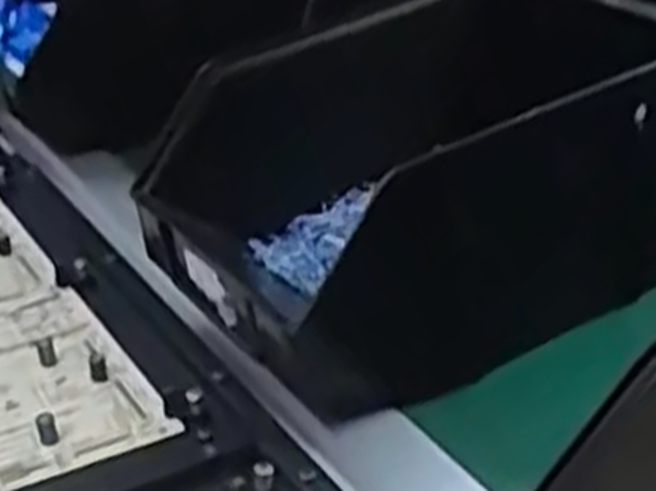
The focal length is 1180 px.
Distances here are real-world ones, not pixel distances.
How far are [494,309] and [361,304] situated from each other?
0.230 ft

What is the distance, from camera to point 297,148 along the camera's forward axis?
599mm

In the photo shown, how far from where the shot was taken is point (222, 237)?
1.966 ft

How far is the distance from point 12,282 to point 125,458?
0.615 feet

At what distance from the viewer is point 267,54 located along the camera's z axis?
1.891ft

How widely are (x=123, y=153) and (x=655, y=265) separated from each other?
0.362 metres

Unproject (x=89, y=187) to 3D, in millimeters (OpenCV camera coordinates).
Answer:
(-157, -38, 770)

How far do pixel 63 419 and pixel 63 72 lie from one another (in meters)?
0.288

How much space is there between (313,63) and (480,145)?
15.1 cm

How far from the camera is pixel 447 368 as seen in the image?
51.0 cm

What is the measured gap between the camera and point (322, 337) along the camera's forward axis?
0.462 metres

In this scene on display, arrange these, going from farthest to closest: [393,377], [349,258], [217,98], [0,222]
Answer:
[0,222] → [217,98] → [393,377] → [349,258]

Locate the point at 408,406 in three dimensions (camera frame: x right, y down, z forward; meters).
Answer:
(0.034, 0.070, 0.510)

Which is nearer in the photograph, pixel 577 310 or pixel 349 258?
pixel 349 258

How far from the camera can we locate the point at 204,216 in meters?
0.589

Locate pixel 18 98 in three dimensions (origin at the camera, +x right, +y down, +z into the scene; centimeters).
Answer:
(-19.8, -9.4, 74.8)

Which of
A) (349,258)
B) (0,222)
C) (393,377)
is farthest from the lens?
(0,222)

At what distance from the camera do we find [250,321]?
0.503 meters

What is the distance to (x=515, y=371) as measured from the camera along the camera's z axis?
52.6cm

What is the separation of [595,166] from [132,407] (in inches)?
8.98

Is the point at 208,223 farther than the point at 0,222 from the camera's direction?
No

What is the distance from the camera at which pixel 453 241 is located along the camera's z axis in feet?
1.556

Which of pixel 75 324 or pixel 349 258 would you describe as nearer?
pixel 349 258
